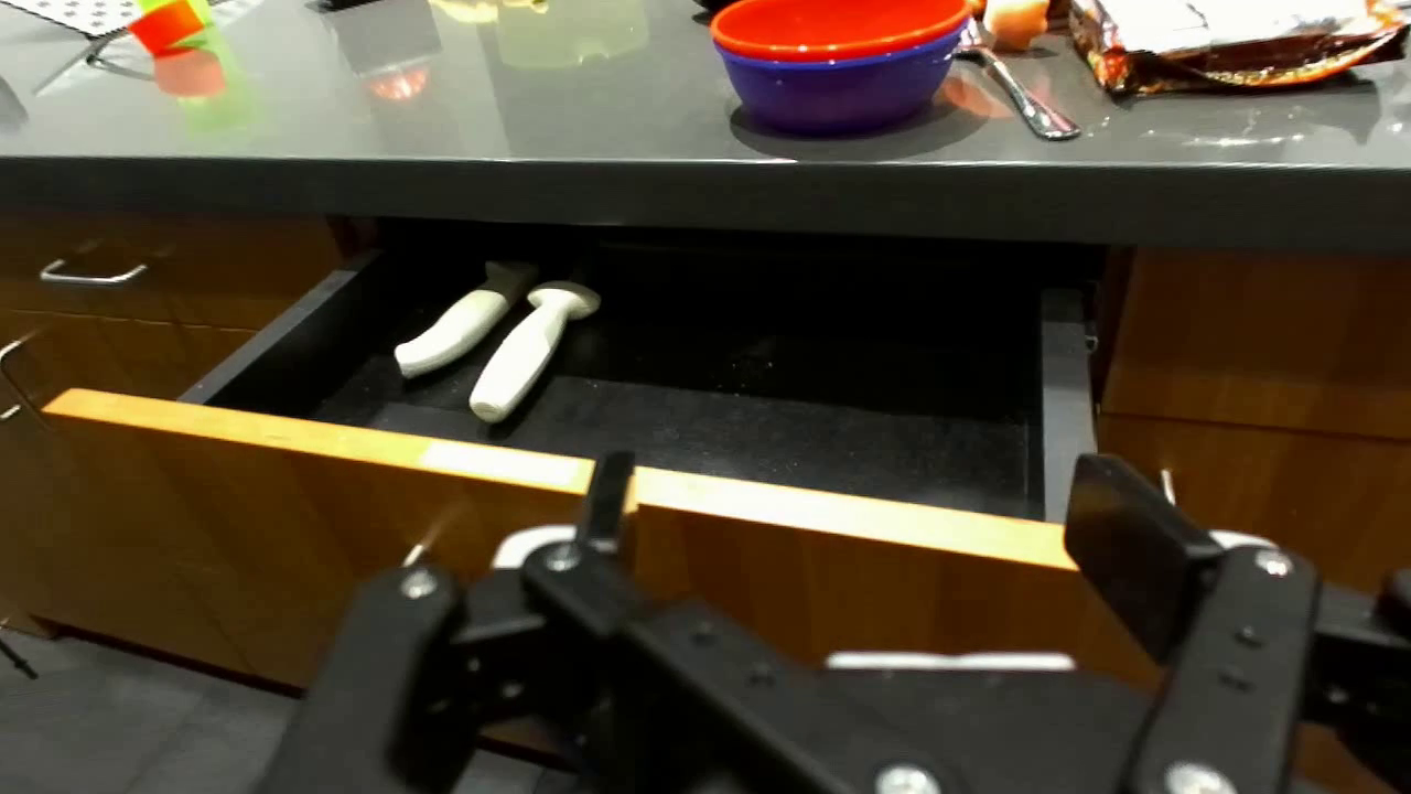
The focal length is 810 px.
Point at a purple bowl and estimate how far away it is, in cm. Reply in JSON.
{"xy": [837, 99], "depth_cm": 41.2}
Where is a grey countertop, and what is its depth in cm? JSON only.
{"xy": [551, 122], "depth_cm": 50.8}
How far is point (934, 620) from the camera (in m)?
0.288
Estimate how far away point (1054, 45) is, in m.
0.501
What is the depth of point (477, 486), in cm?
32.1
